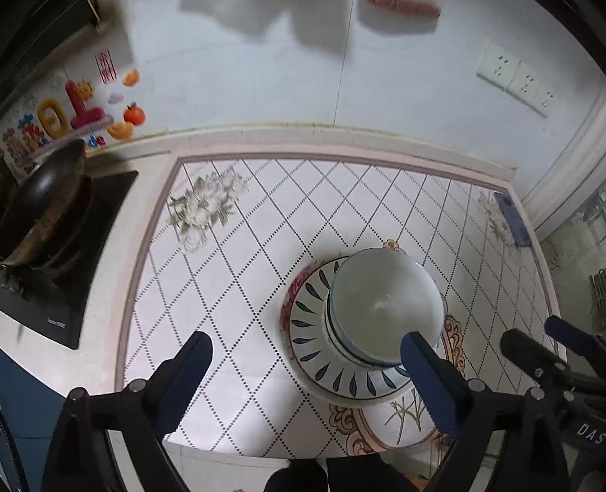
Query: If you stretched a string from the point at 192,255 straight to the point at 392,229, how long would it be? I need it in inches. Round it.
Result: 13 inches
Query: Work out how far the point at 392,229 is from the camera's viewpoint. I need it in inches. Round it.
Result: 16 inches
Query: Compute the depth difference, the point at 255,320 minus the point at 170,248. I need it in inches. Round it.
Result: -2 inches
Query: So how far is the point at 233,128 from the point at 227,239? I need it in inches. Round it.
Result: 10 inches
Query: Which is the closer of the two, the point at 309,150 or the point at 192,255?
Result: the point at 192,255
